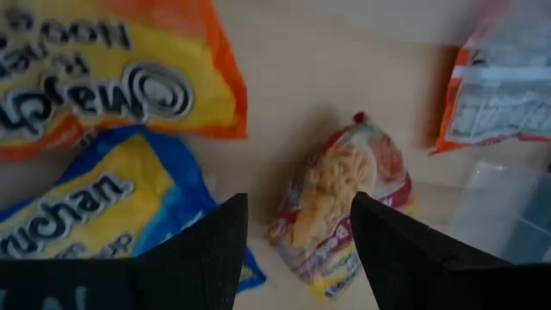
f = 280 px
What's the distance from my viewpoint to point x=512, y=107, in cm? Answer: Roughly 20.8 centimetres
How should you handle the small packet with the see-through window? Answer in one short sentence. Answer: Grip it gently by its sides so that you don't crush the contents or tear the wrapper.
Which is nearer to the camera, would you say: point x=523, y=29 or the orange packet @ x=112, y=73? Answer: The orange packet @ x=112, y=73
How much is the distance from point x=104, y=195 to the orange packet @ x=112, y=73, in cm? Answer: Roughly 5.4 centimetres
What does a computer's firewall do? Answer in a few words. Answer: Filters network traffic
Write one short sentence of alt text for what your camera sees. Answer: A dark two-fingered gripper hovers over several colourful food packets on a pale surface.
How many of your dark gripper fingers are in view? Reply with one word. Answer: Two
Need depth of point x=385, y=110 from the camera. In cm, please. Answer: Roughly 20.5 centimetres
